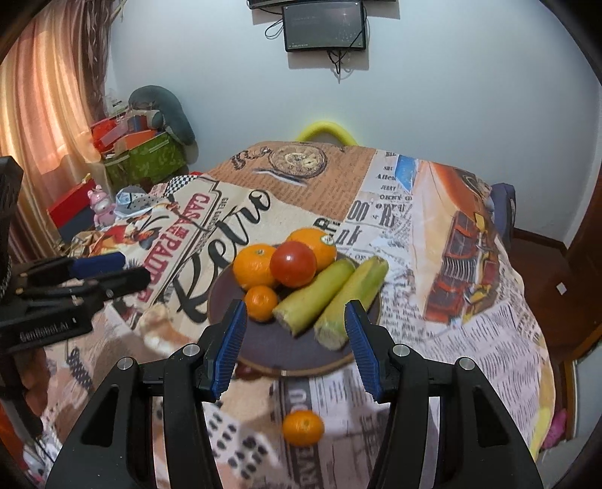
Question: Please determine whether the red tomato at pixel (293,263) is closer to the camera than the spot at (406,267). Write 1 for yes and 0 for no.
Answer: 1

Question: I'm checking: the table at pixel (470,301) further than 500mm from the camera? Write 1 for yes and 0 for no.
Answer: 0

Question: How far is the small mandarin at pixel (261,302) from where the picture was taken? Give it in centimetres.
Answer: 22.8cm.

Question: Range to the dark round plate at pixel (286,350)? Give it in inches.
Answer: 8.3in.

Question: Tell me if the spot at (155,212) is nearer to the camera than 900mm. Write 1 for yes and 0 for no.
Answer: 1

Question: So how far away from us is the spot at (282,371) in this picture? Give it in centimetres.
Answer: 18.1cm.

